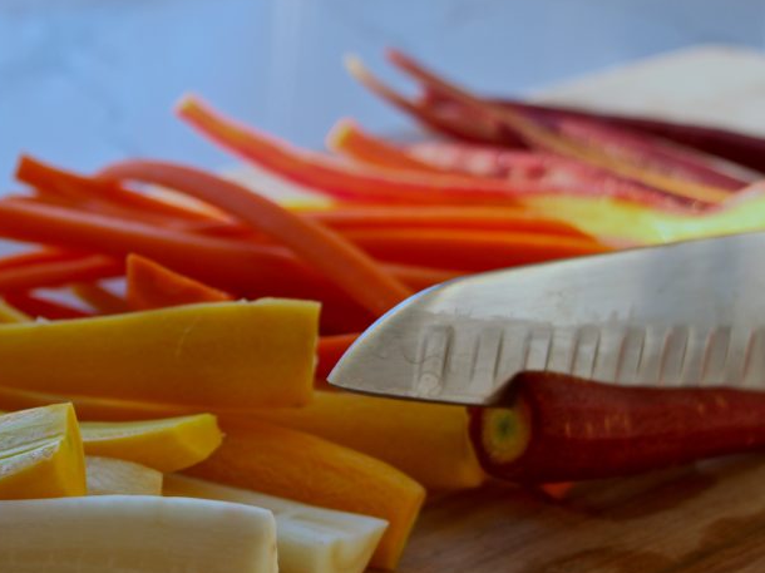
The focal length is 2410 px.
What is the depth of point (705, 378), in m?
0.559
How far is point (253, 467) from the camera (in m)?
0.525
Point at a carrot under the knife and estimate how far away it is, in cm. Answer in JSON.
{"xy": [648, 425], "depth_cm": 54.4}
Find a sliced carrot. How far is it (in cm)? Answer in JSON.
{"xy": [82, 233], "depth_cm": 58.0}
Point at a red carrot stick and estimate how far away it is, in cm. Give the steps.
Position in the image: (381, 177)
Endpoints: (177, 112), (670, 201)
Apparent size = √((670 − 177)² + (201 − 112)²) = 501 px
Real size ≈ 13.7 cm
Depth = focal length × real size ÷ apparent size = 2410 × 13.7 ÷ 501 = 65.9 cm
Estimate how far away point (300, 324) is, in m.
0.509
